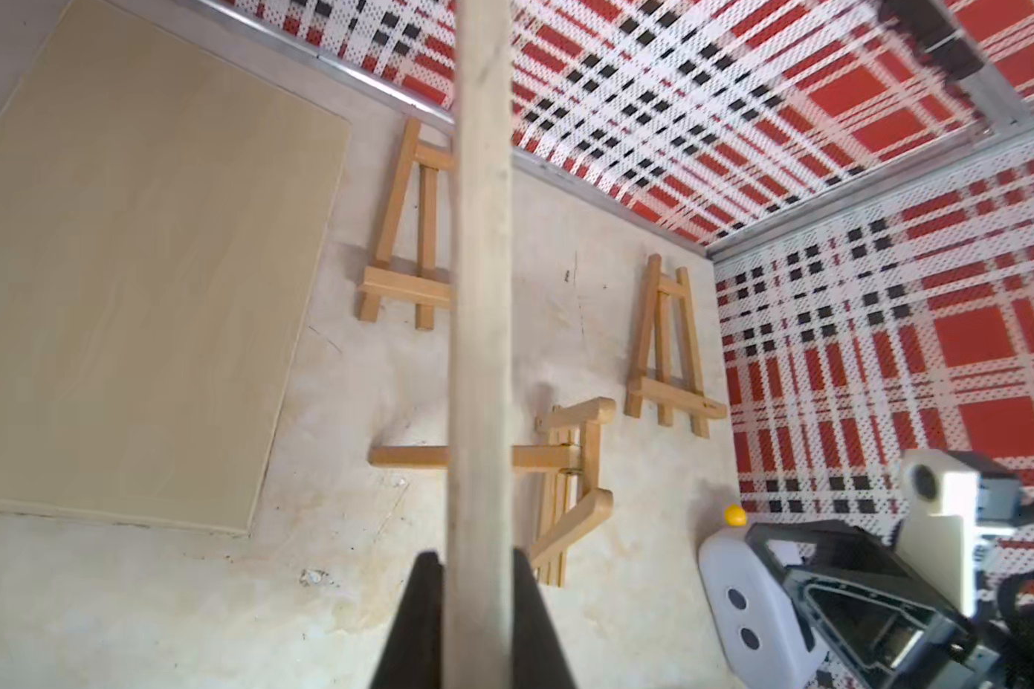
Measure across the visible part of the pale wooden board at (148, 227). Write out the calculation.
True size ≈ 45.7 cm
Edge pixels: (8, 509), (230, 66)
Size in pixels = √((230 − 8)² + (509 − 66)²) = 496 px
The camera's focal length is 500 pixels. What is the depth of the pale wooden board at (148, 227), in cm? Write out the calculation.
Depth = focal length × true size / size in pixels = 500 × 45.7 / 496 = 46.1 cm
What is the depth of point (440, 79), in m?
0.743
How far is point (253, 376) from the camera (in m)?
0.499
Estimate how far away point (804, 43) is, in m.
0.624
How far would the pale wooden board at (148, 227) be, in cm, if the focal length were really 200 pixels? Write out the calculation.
Depth = focal length × true size / size in pixels = 200 × 45.7 / 496 = 18.4 cm
